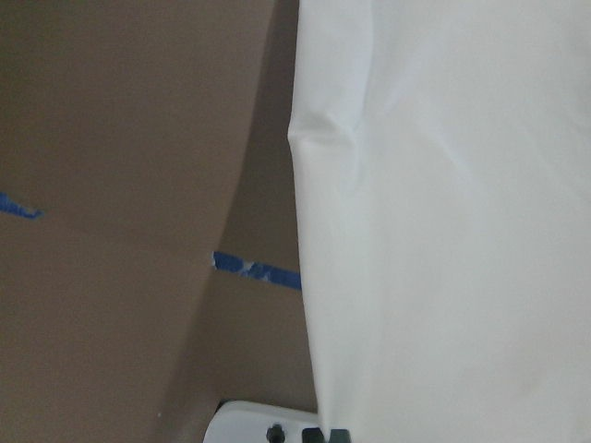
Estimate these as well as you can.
### How much further from the camera does point (583, 53) appear to be than point (64, 192)?
The gap is 4.2 centimeters.

